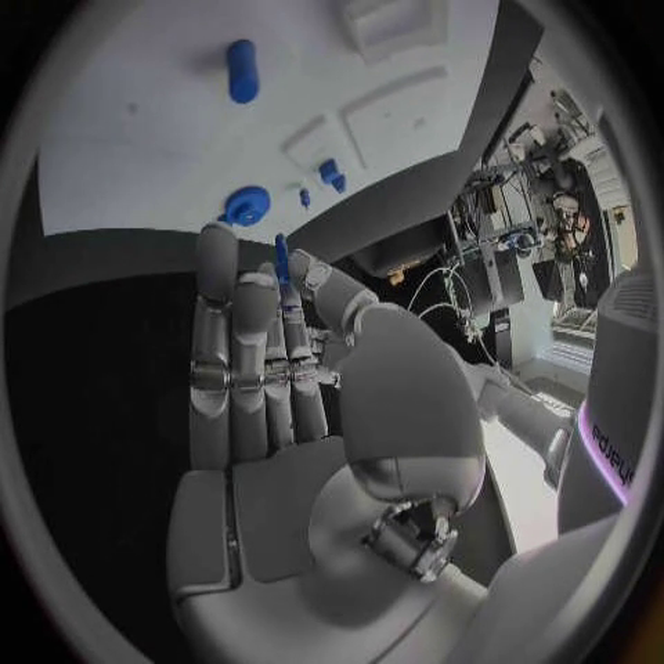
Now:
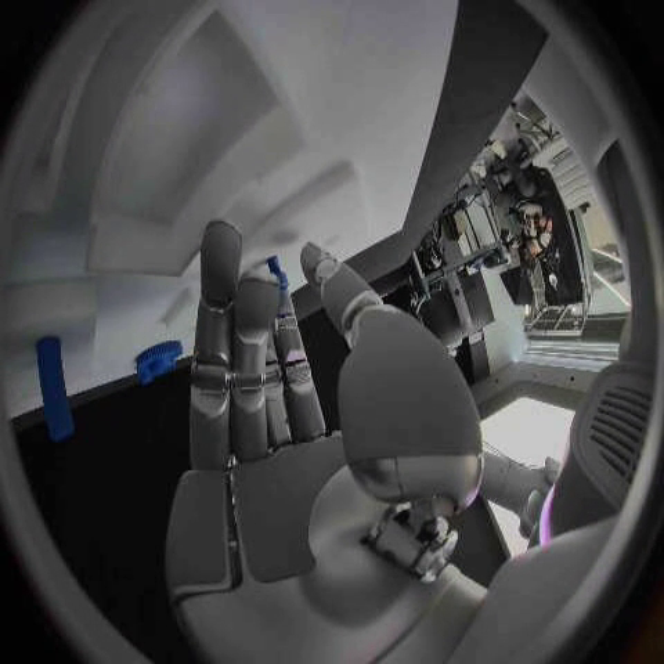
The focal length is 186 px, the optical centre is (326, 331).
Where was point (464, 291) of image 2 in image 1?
[497, 264]
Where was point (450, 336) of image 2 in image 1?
[480, 309]
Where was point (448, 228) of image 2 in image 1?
[486, 200]
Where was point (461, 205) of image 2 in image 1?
[498, 180]
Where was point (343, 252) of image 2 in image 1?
[416, 153]
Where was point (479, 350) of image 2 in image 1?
[504, 338]
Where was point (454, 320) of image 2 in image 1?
[485, 292]
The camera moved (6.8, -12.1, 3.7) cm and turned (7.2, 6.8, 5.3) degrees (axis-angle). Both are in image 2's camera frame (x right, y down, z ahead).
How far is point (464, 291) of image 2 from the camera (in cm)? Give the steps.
Match in image 1: (497, 264)
Lens distortion: too large to triangulate
Depth ≈ 109.2 cm
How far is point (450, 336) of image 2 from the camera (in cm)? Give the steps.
Match in image 1: (480, 309)
Lens distortion: too large to triangulate
Depth ≈ 114.0 cm
